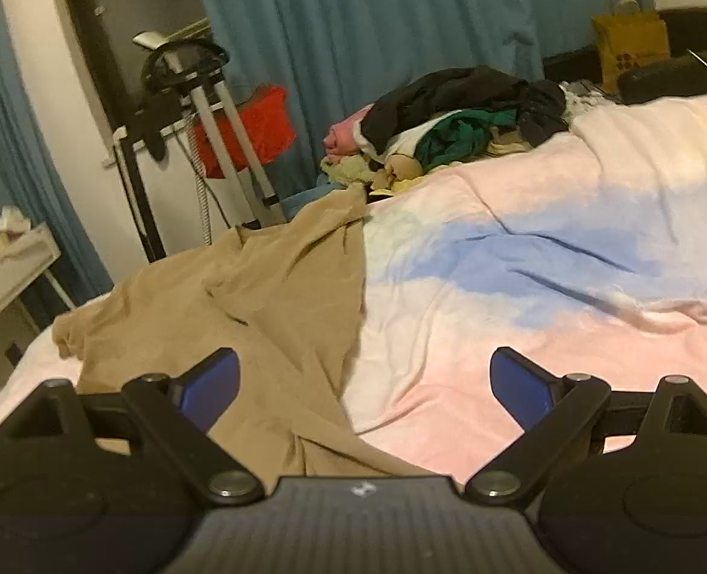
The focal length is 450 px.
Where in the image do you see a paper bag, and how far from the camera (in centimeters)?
[632, 44], 115.6 centimeters

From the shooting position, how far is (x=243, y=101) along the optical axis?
1.22 m

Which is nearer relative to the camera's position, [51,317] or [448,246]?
[448,246]

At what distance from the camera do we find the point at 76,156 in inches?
64.44

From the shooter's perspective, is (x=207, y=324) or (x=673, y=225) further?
(x=207, y=324)

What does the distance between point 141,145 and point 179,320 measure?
4.634 feet

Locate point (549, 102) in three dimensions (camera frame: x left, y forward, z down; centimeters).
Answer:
(-55.4, 111.2, -51.3)

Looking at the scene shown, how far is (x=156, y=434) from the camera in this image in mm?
69

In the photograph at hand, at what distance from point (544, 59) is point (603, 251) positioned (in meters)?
1.40

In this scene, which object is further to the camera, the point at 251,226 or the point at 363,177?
the point at 363,177

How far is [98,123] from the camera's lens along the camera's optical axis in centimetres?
160.0

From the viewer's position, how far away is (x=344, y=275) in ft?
1.62

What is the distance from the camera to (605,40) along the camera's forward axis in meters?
1.22

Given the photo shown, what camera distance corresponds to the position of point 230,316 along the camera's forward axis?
1.627ft

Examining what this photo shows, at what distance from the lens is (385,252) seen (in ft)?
1.74

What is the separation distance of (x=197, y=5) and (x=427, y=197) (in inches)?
60.27

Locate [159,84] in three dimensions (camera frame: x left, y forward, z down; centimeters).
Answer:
(45.8, 90.4, -46.0)

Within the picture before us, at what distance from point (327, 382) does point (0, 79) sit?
6.694 ft
